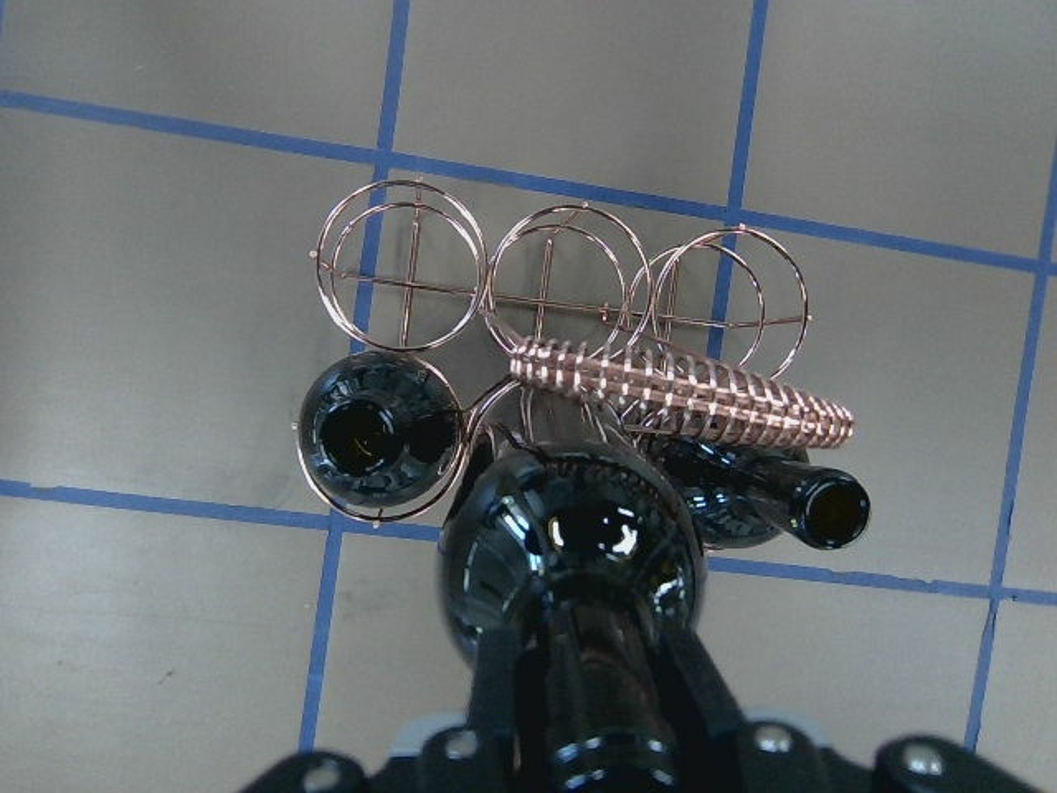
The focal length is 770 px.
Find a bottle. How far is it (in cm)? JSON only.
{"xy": [380, 428], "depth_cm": 25.2}
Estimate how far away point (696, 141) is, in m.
0.522
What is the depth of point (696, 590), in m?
0.192
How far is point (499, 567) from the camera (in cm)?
18.5
